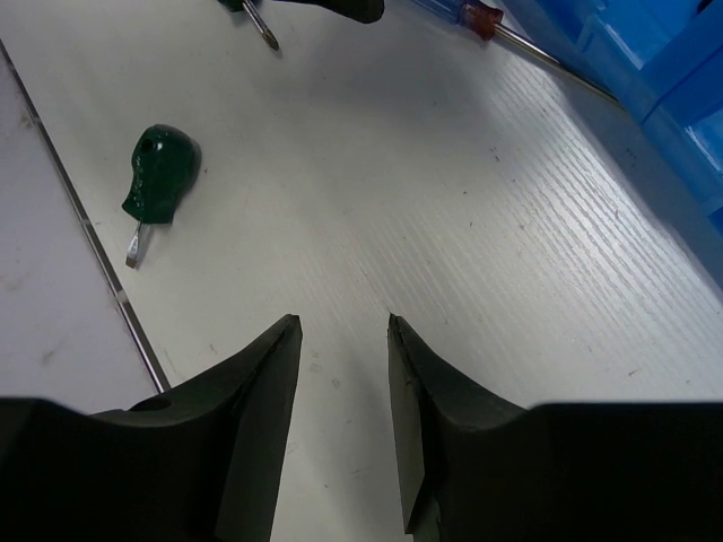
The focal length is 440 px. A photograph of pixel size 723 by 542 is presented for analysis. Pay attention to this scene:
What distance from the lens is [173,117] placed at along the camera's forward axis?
0.955 feet

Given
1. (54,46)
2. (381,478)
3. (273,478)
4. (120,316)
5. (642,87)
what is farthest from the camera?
(54,46)

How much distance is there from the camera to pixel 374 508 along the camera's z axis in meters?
0.244

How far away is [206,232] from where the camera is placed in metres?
0.282

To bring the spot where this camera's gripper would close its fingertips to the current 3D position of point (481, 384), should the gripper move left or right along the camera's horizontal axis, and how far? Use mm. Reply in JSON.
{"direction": "right", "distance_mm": 67}

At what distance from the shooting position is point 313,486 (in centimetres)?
25.6

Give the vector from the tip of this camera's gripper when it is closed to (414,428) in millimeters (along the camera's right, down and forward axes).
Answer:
(16, 11, -69)

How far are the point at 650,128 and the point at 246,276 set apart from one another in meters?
0.218

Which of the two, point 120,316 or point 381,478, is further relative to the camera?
point 120,316

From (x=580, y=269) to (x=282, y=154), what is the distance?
0.175 metres

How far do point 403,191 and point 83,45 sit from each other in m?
0.270

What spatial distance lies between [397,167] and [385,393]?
0.403 ft

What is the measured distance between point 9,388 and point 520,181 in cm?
39.9

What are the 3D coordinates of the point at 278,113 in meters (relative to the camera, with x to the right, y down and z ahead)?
(-0.050, -0.098, 0.264)

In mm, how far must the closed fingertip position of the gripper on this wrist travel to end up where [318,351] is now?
111

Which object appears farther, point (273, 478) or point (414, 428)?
point (273, 478)

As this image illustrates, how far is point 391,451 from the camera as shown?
0.240 meters

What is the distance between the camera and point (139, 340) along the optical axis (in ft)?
0.986

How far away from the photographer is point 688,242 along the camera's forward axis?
0.194m

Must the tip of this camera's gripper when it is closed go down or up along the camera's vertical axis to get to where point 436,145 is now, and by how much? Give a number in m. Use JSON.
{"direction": "up", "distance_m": 0.086}

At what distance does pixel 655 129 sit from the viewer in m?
0.172

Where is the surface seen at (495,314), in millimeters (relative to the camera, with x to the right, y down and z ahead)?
(67, 18, 222)

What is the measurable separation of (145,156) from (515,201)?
0.690 ft

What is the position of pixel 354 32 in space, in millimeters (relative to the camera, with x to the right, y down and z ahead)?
(-4, -139, 248)

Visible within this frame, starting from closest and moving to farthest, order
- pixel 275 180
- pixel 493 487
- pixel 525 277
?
pixel 493 487
pixel 525 277
pixel 275 180

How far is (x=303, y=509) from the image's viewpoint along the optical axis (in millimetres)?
259

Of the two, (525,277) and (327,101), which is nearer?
(525,277)
